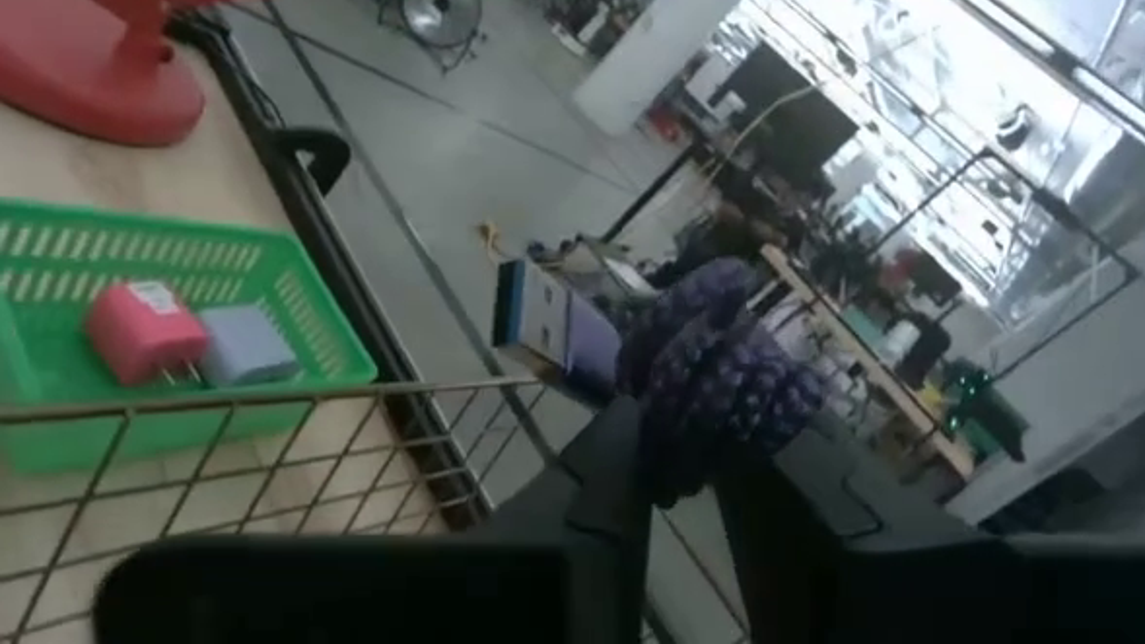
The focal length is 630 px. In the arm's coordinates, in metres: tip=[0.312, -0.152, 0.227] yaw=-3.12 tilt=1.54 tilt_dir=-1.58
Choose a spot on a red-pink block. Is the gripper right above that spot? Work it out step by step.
Red-pink block: pixel (142, 325)
Where the gripper would land: below the picture
Error right in the picture ~ -0.123 m
Error up in the picture ~ 0.173 m
Picture right, in the arm's axes = (cos(yaw), sin(yaw)) = (cos(-3.12), sin(-3.12)) = (-1.000, -0.022)
Picture up, in the arm's axes = (-sin(yaw), cos(yaw)) = (0.022, -1.000)
Move = error right * picture right + error up * picture up = -0.123 * (-1.000, -0.022) + 0.173 * (0.022, -1.000) = (0.127, -0.170) m
Goal = tip + move = (0.312, -0.152) + (0.127, -0.170) = (0.439, -0.322) m
Length of the move = sqrt(0.127**2 + (-0.170)**2) = 0.212 m
Lined up (within 0.02 m)? 0.212 >= 0.02, so no
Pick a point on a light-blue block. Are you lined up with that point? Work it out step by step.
Light-blue block: pixel (245, 345)
Where the gripper would land: below the picture
Error right in the picture ~ -0.087 m
Error up in the picture ~ 0.204 m
Picture right, in the arm's axes = (cos(yaw), sin(yaw)) = (cos(-3.12), sin(-3.12)) = (-1.000, -0.022)
Picture up, in the arm's axes = (-sin(yaw), cos(yaw)) = (0.022, -1.000)
Move = error right * picture right + error up * picture up = -0.087 * (-1.000, -0.022) + 0.204 * (0.022, -1.000) = (0.091, -0.202) m
Goal = tip + move = (0.312, -0.152) + (0.091, -0.202) = (0.403, -0.354) m
Length of the move = sqrt(0.091**2 + (-0.202)**2) = 0.222 m
Lined up (within 0.02 m)? 0.222 >= 0.02, so no
